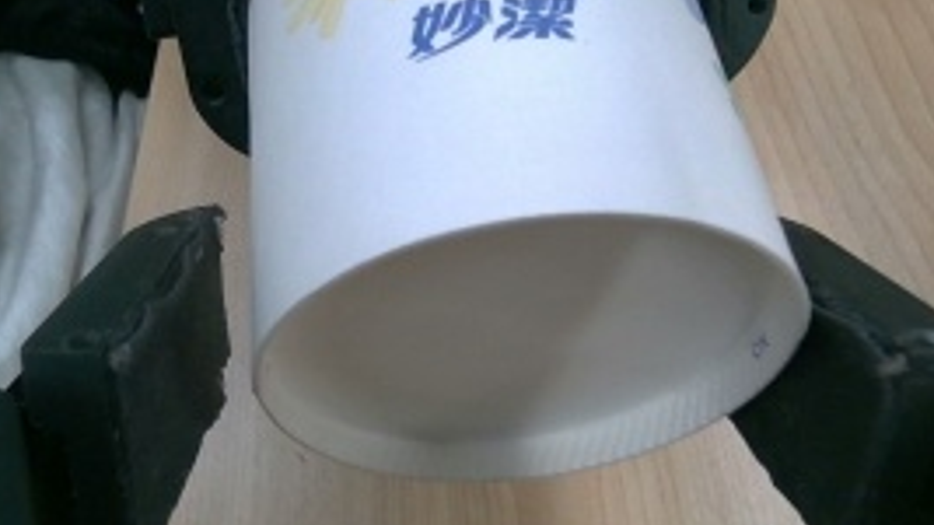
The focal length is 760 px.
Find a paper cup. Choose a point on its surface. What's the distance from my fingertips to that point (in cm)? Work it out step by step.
Where the fingertips would meet: at (459, 274), depth ≈ 11.2 cm
Paper cup: at (533, 302), depth ≈ 6.9 cm
Forward = object depth - fingertip depth = 6.9 - 11.2 = -4.3 cm
Right of the fingertips ≈ 0.3 cm
Down from the fingertips ≈ -0.1 cm
Straight-line distance = √(forward² + right² + down²) = √((-4.3)² + 0.3² + (-0.1)²) = 4.3 cm
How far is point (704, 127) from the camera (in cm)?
6.5
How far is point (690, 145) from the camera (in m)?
0.063
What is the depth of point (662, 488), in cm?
17.6
